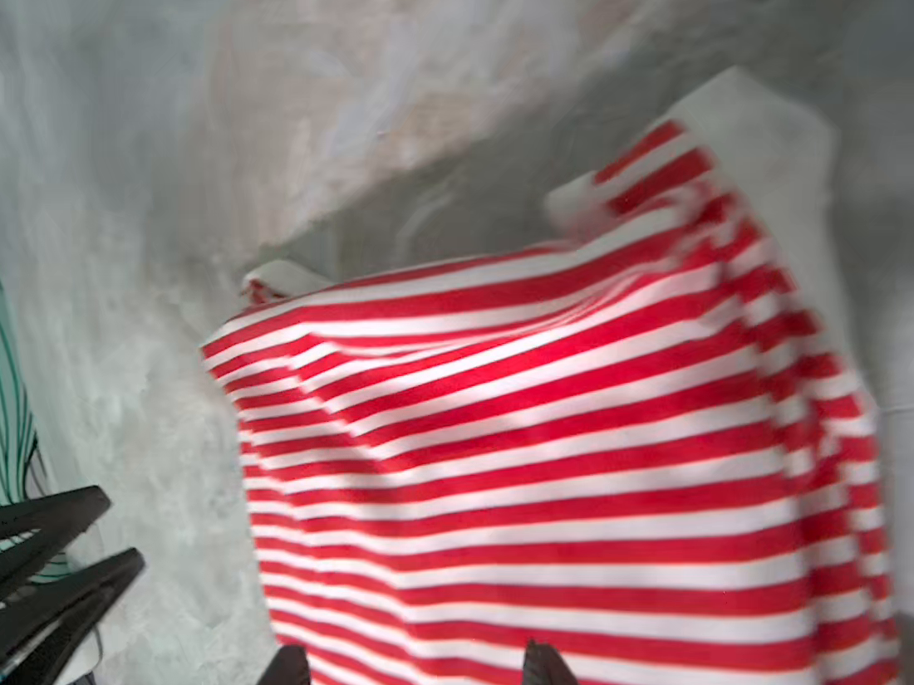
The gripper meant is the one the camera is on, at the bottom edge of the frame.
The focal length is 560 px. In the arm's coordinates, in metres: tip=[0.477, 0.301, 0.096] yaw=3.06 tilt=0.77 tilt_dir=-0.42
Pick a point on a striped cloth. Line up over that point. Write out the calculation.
Striped cloth: pixel (559, 443)
Where the gripper would land: (569, 530)
Offset right in the picture ≈ -0.006 m
Offset up in the picture ≈ 0.019 m
Picture right, in the arm's axes = (cos(yaw), sin(yaw)) = (cos(3.06), sin(3.06)) = (-0.997, 0.082)
Picture up, in the arm's axes = (-sin(yaw), cos(yaw)) = (-0.082, -0.997)
Move = offset right × picture right + offset up × picture up = -0.006 × (-0.997, 0.082) + 0.019 × (-0.082, -0.997) = (0.004, -0.019) m
New position = tip + move = (0.477, 0.301) + (0.004, -0.019) = (0.481, 0.282) m
Distance to move = √(0.004² + (-0.019)²) = 0.019 m
Lined up before moving (within 0.02 m)? 0.019 < 0.02, so yes
